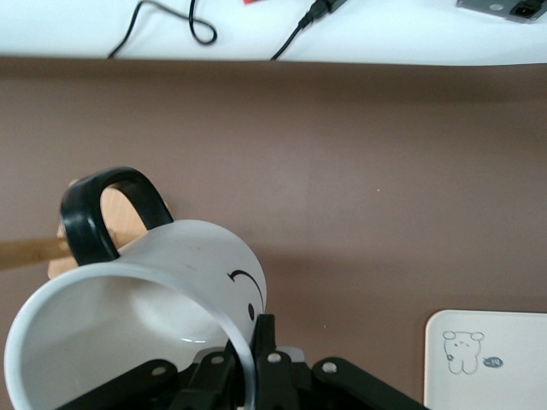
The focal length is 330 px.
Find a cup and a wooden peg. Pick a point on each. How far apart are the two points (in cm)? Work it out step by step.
Cup: at (153, 289), depth ≈ 19.7 cm
Wooden peg: at (26, 254), depth ≈ 32.6 cm
Difference across the image ≈ 17.5 cm
Depth difference = 32.6 - 19.7 = 12.9 cm
Distance = sqrt(difference across the image^2 + depth difference^2) = sqrt(17.5^2 + 12.9^2) = 21.7 cm
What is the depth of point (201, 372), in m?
0.110
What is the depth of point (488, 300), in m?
0.490
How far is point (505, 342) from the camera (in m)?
0.486
